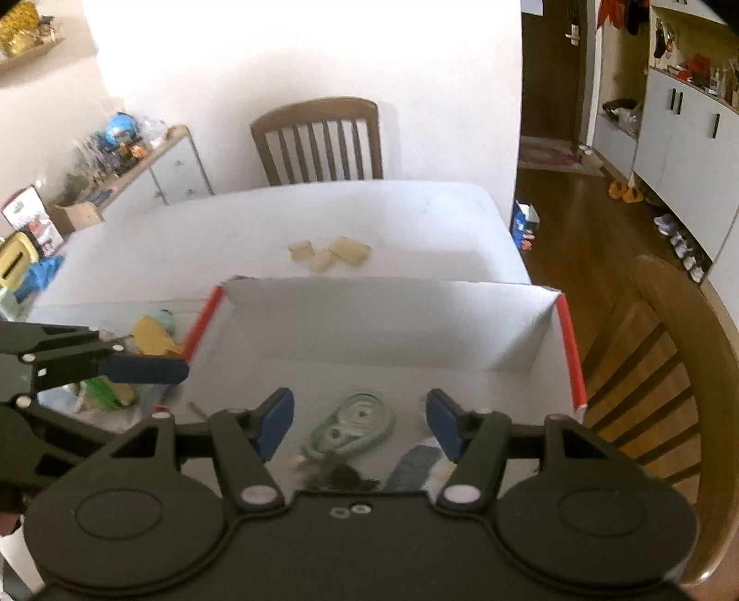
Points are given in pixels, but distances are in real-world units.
**Question:** Find the distance between the spot at (332,587) and the spot at (191,303).
**Answer:** Roughly 46.8 centimeters.

**Question:** which is deeper the spot at (500,196) or the dark crumpled wad
**Answer:** The spot at (500,196), I'd say.

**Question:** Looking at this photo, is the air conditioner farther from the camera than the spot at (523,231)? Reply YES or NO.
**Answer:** I don't see an air conditioner.

**Question:** Where in the image do you see a pale green correction-tape dispenser, and how far from the camera (in cm)?
**Answer:** (354,422), 27.9 centimeters

